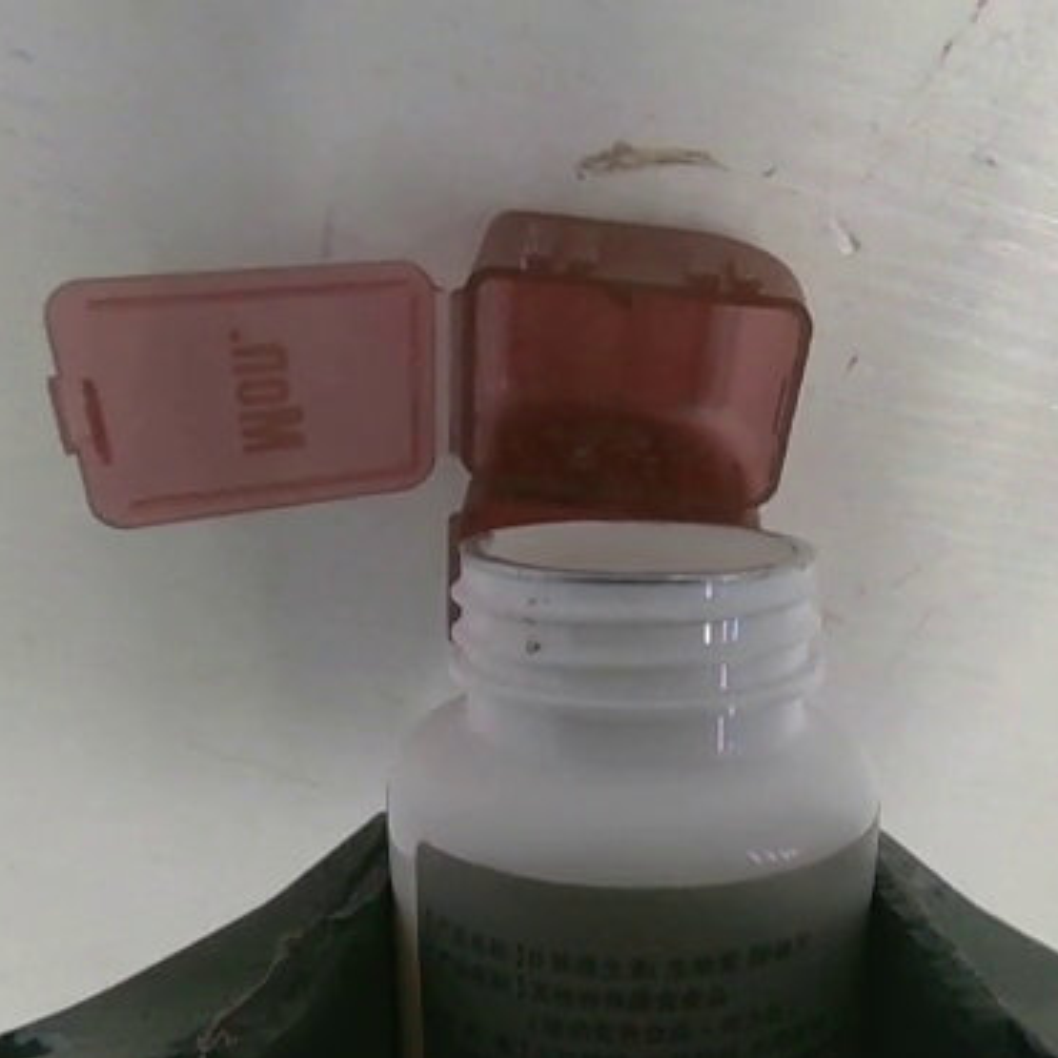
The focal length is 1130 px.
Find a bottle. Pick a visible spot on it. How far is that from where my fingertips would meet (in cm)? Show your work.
Where the fingertips would meet: pixel (633, 833), depth ≈ 14.9 cm
Bottle: pixel (636, 827), depth ≈ 9.7 cm
Ahead = object depth - fingertip depth = 9.7 - 14.9 = -5.2 cm
Right of the fingertips ≈ 0.0 cm
Down from the fingertips ≈ -0.7 cm
Total distance = √(ahead² + right² + down²) = √((-5.2)² + 0.0² + (-0.7)²) = 5.2 cm
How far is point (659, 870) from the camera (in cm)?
9.6
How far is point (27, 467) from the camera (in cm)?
15.9
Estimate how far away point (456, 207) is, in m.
0.134
